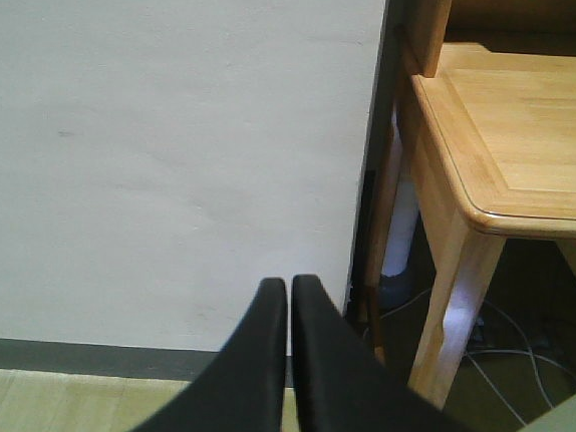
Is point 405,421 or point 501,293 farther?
point 501,293

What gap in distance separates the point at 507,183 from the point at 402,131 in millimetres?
301

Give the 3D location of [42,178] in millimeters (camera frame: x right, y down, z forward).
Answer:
(-395, -60, 808)

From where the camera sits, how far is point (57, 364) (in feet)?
3.607

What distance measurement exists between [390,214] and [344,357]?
41.56 inches

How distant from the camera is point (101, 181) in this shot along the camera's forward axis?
806mm

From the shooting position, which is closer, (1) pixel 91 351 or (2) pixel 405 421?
(2) pixel 405 421

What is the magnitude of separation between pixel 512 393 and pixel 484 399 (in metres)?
0.072

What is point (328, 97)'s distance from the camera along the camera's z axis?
27.50 inches

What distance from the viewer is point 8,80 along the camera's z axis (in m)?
0.700

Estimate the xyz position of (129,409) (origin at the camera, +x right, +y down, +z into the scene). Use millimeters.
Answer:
(-322, 394, 1053)

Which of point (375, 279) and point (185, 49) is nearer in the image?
point (185, 49)

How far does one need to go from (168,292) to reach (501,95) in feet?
2.194

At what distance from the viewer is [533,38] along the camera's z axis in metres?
0.815

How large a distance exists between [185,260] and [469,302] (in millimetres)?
527

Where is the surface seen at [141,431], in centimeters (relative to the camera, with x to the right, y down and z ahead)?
(-1.8, 2.6, 6.3)

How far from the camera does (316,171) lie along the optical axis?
779mm

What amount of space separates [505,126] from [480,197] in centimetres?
15.5

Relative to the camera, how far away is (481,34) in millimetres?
823

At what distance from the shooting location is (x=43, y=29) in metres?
0.652

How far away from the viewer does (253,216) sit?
0.840 m

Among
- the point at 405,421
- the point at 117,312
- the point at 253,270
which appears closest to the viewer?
the point at 405,421

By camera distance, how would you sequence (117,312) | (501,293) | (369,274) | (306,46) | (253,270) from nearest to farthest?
(306,46), (253,270), (117,312), (369,274), (501,293)
